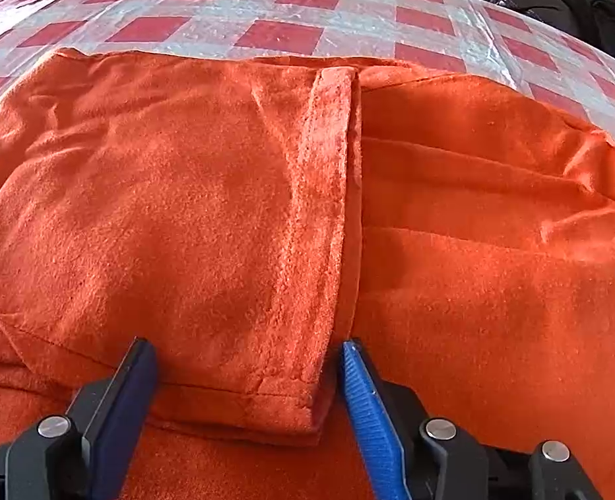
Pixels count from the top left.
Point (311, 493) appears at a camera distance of 9.7 cm.
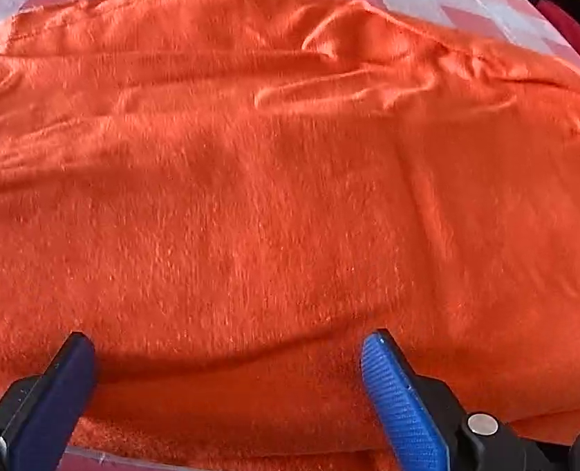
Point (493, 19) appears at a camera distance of 32.5 cm.
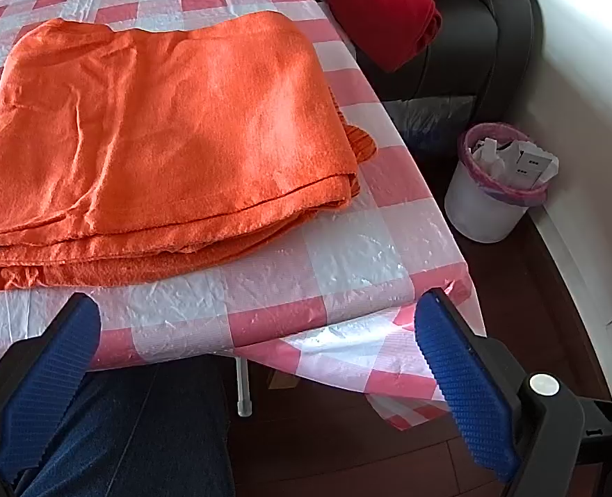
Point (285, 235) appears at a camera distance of 27.8 cm.
